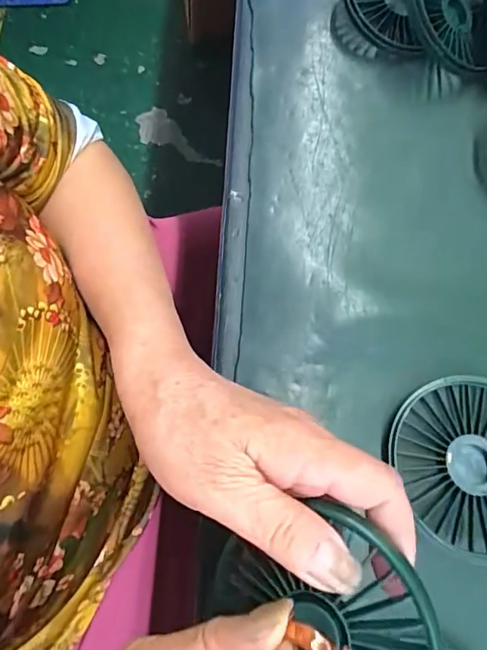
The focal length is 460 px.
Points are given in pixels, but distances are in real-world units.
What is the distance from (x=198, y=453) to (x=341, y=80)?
0.267 m

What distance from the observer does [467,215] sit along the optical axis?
11.50 inches

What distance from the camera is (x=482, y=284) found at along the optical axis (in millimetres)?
291

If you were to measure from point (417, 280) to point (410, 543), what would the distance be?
14.9 cm

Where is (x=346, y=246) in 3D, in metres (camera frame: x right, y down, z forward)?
(0.065, -0.053, 0.288)

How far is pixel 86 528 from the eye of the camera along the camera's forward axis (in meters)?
0.306

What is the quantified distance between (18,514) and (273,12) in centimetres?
35.8

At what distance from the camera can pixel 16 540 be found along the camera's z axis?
230mm

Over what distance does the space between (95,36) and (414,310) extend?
1159 millimetres

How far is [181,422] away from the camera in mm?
191

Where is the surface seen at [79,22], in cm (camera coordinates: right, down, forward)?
(-41.8, -77.7, 105.8)

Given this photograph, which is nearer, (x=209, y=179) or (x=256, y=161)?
(x=256, y=161)

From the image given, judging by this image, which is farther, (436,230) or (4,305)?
(436,230)

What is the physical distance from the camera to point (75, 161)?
0.281 meters

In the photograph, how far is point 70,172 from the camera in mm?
280

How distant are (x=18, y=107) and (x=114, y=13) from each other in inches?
42.54

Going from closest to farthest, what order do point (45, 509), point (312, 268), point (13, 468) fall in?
point (13, 468)
point (45, 509)
point (312, 268)

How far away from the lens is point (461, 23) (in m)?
0.295

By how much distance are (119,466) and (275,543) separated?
17.5cm

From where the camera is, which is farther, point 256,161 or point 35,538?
point 256,161

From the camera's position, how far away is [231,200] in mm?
290

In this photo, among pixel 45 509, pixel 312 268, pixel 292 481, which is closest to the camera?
pixel 292 481

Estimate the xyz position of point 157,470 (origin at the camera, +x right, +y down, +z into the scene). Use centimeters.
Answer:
(-3.5, 5.5, 19.6)
